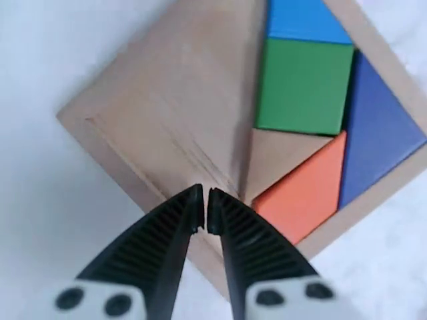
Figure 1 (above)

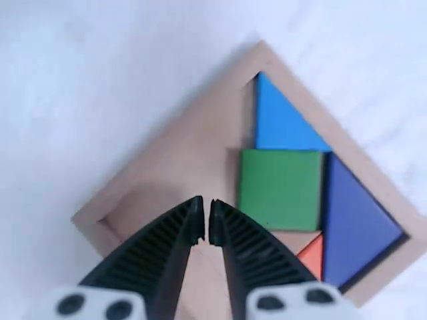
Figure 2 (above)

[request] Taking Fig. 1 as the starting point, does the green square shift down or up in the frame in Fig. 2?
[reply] Down.
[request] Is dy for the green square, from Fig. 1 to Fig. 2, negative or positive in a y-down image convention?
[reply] Positive.
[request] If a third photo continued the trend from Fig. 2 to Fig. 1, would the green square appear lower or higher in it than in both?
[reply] Higher.
